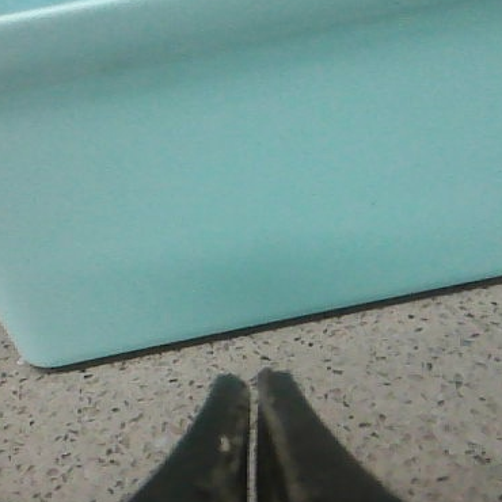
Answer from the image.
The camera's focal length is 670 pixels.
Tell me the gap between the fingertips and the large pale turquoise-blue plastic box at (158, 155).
7.3 cm.
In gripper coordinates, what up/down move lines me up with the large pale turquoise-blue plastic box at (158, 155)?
Up 4.1 cm.
